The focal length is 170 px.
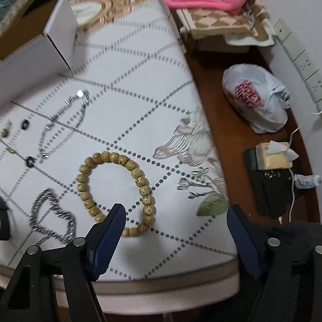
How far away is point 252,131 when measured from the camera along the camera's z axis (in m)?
0.61

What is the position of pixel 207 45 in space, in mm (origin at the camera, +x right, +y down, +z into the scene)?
(167, -442, 543)

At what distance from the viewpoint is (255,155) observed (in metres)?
0.57

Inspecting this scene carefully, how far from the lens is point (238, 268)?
144mm

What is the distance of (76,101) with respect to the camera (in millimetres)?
174

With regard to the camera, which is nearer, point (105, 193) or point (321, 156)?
point (105, 193)

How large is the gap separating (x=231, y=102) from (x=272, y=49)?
0.33 meters

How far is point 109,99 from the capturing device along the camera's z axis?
0.17m

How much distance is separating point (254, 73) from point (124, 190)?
2.043 feet

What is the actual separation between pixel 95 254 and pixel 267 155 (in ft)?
1.96

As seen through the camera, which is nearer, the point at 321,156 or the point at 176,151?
the point at 176,151

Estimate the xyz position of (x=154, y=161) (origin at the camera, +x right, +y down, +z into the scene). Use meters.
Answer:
(-0.006, 0.001, 0.160)

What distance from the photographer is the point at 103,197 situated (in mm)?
156

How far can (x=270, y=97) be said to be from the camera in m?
0.46

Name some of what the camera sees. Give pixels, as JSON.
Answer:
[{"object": "wooden bead bracelet", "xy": [115, 187]}]

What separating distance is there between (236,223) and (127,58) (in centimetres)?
20.3

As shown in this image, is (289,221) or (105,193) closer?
(105,193)

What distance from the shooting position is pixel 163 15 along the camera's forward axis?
19.9 centimetres
